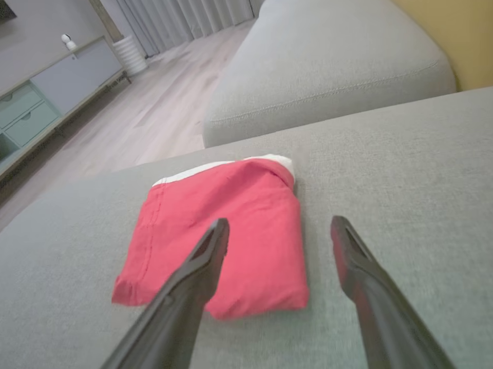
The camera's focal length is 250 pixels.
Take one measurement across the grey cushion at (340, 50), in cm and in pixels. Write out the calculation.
Actual span ≈ 49.9 cm
Edge pixels: (222, 77), (423, 32)
Span in the image = √((423 − 222)² + (77 − 32)²) = 206 px
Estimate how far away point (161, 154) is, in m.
1.331
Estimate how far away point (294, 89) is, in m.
0.535
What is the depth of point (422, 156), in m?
0.250
